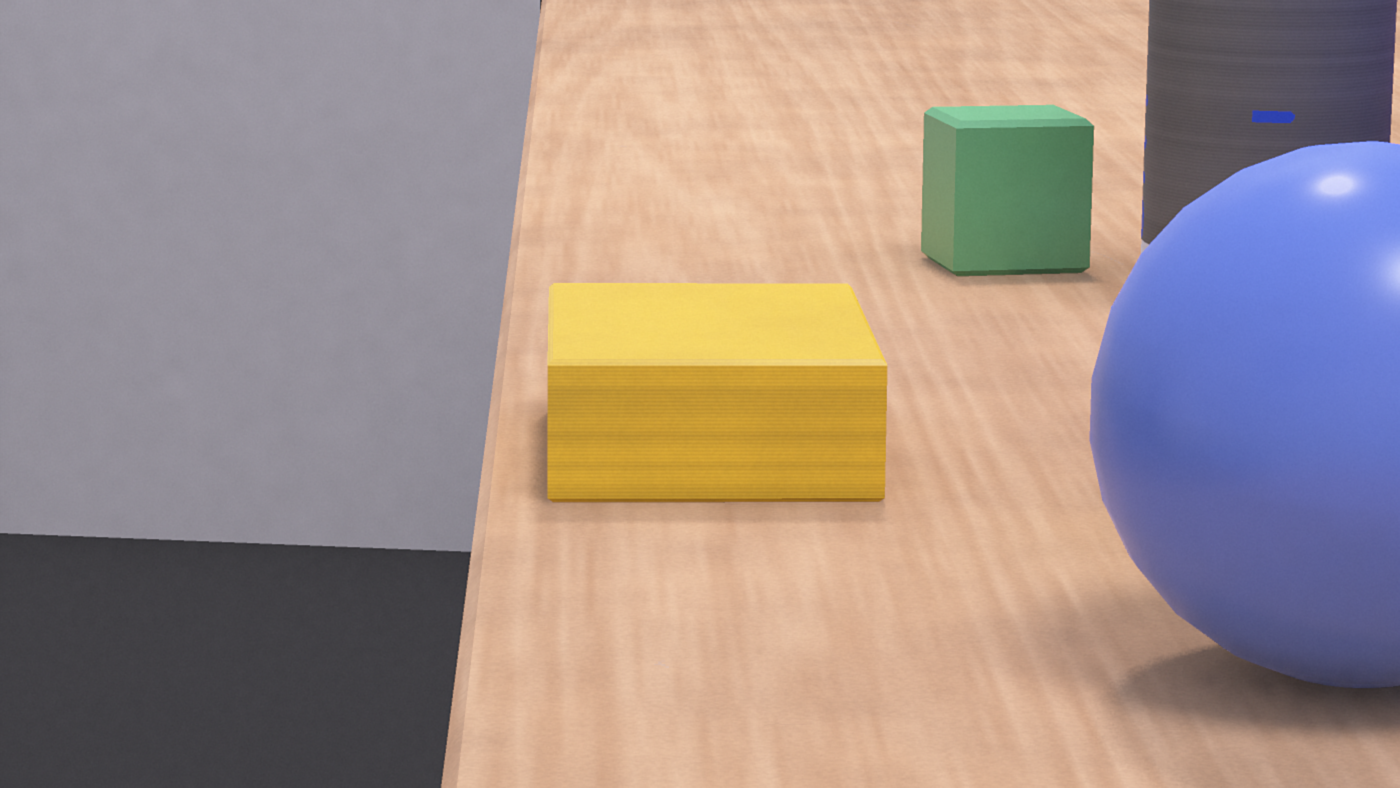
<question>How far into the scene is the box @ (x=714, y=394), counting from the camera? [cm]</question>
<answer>Around 52.3 cm.</answer>
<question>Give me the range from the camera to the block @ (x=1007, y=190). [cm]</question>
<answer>Around 71.7 cm.</answer>
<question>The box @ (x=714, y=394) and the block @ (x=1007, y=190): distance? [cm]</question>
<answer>Around 20.8 cm.</answer>
